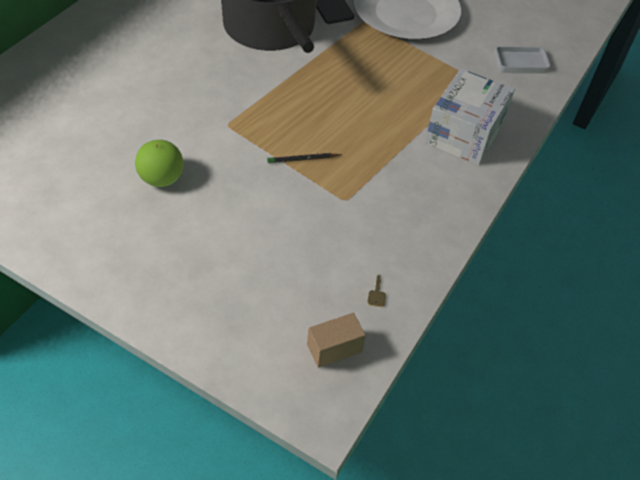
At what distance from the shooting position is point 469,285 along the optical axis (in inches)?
82.73

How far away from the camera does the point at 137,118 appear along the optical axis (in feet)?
4.630

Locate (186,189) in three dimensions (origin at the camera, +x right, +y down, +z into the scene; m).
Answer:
(-0.230, -0.087, 1.312)

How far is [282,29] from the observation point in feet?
4.970

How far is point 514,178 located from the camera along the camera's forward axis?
1.374m

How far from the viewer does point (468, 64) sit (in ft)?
5.130

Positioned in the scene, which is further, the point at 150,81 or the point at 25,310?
the point at 25,310

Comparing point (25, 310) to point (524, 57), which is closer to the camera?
point (524, 57)

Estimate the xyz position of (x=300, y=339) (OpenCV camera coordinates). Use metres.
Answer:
(-0.029, 0.150, 1.144)

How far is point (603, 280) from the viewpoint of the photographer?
2139 millimetres

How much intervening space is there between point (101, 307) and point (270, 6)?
0.676 m

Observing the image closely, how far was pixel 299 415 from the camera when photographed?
1069 millimetres

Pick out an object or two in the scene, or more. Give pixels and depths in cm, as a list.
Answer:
- tray (521,59): 157.9 cm

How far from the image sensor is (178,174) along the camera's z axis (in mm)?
1287

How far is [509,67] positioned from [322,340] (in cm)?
77.2

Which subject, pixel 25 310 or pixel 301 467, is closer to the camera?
pixel 301 467

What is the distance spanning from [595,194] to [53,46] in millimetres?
1623

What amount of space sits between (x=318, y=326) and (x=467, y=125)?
47.9 cm
